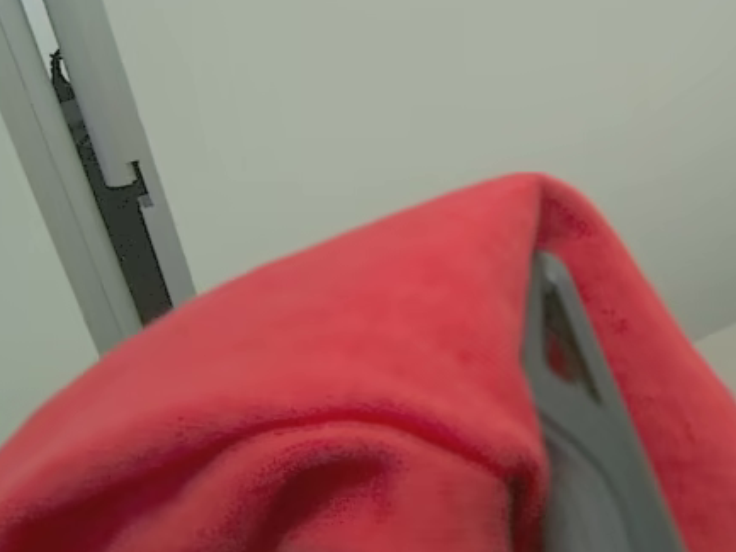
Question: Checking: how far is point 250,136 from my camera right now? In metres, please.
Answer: 0.62 m

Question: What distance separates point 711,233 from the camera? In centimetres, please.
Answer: 81 cm

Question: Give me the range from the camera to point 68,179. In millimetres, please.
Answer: 589 mm

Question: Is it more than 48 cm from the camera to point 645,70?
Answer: yes

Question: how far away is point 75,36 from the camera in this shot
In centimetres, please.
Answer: 56 cm

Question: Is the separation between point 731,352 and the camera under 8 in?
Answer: no

